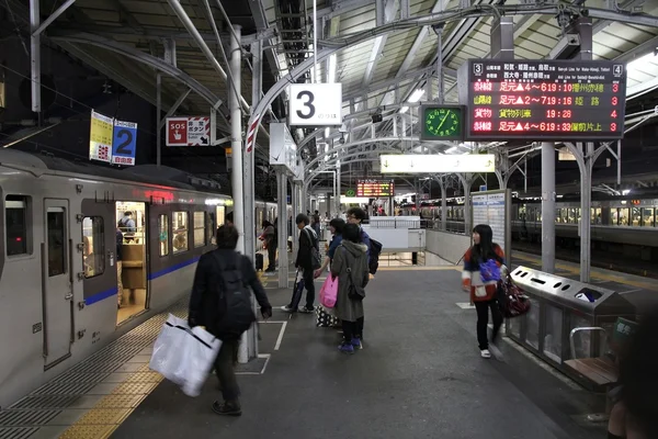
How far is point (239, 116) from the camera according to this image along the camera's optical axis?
5.05m

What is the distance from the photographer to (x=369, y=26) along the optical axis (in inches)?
362

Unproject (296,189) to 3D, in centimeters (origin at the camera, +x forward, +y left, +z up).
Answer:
(1548, 111, 104)

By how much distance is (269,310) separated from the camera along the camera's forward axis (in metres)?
4.01

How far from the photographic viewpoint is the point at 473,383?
4.45 metres

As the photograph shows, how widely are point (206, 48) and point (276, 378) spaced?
324 cm

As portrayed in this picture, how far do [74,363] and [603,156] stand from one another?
3277 cm

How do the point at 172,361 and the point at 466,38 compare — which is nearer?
the point at 172,361

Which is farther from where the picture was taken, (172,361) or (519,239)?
(519,239)

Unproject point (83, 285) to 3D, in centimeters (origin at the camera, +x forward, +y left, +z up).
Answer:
(530, 288, -78)

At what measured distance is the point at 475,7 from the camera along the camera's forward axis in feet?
19.6

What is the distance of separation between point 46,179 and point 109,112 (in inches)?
516

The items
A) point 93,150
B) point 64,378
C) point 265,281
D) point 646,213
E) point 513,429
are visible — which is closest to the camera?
point 513,429

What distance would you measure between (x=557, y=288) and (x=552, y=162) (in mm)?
4952

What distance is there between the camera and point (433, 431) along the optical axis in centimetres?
351

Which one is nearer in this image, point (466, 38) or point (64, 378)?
point (64, 378)

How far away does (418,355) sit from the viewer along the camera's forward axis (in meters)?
5.32

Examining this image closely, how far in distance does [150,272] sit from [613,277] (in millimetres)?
10610

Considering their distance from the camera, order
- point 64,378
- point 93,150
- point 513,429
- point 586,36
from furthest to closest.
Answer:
point 93,150 → point 586,36 → point 64,378 → point 513,429

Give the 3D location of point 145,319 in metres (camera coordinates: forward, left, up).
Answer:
(7.14, 2.91, -1.59)

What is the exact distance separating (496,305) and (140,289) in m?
6.20

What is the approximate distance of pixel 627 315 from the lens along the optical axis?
4035 millimetres

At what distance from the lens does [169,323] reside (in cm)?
365
